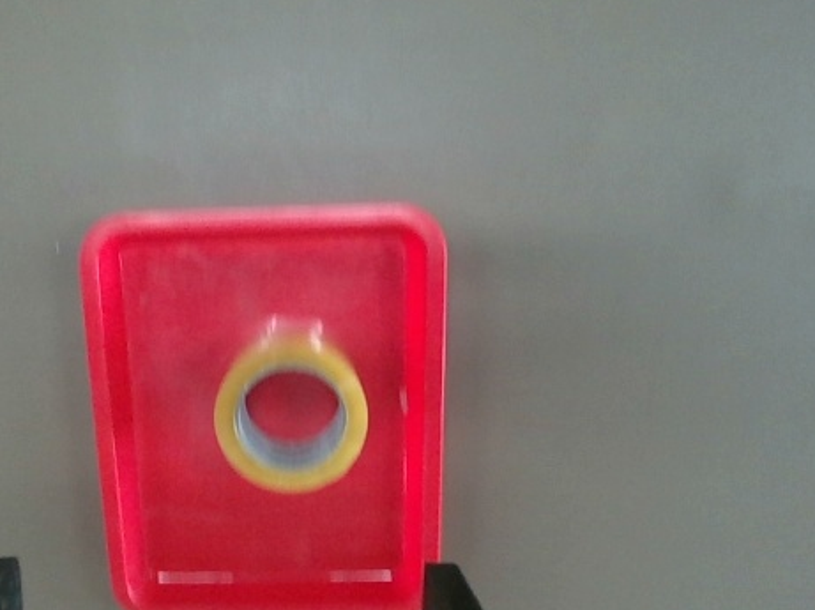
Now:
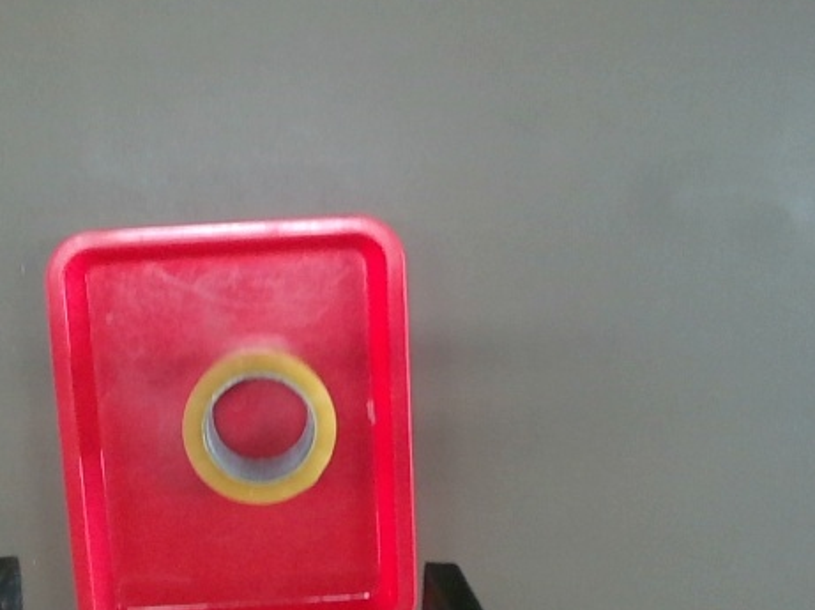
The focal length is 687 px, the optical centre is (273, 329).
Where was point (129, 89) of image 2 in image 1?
[166, 63]
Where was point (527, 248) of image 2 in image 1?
[577, 241]
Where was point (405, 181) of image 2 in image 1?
[452, 166]
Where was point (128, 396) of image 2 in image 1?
[160, 377]
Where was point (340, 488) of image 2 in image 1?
[369, 474]
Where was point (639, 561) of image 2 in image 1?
[667, 558]
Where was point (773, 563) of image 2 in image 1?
[808, 567]
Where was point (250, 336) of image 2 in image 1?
[284, 323]
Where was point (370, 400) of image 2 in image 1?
[403, 391]
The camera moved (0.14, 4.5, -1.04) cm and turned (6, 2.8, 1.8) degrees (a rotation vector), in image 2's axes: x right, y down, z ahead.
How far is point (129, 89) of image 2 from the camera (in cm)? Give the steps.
Same point in image 1: (166, 63)
Lens distortion: small
With the camera's turn undone = (166, 63) rotated by (-6, -2.8, -1.8) degrees = (129, 145)
Disparity in y = 145 - 89 = 56 px
Pixels from centre = 145 - 329 = -184 px
Depth = (focal length · move down - pixels from centre · move ahead) / disparity = (687 · 4.5 - (-184) · (-1.04)) / 56 = (3091.5 - 191.36) / 56 = 2900.14 / 56 = 51.8 cm
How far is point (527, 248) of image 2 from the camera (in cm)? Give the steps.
Same point in image 1: (577, 241)
Lens distortion: small
With the camera's turn undone = (577, 241) rotated by (-6, -2.8, -1.8) degrees = (534, 306)
Disparity in y = 306 - 248 = 58 px
Pixels from centre = 306 - 329 = -23 px
Depth = (focal length · move down - pixels from centre · move ahead) / disparity = (687 · 4.5 - (-23) · (-1.04)) / 58 = (3091.5 - 23.92) / 58 = 3067.58 / 58 = 52.9 cm
